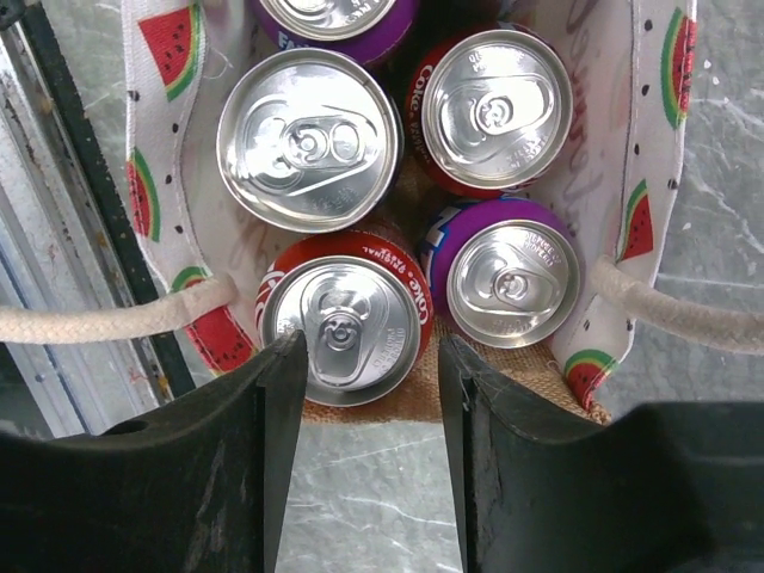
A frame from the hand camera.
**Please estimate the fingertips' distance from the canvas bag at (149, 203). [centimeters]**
Approx. 8.8 cm

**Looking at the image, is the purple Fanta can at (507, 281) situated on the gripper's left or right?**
Right

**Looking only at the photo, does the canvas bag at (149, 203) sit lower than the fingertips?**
No

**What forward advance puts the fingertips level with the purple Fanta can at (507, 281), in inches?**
Approx. 1.4 in

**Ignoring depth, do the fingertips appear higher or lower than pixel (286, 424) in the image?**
Higher

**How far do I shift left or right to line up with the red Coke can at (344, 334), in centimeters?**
1.2 cm left

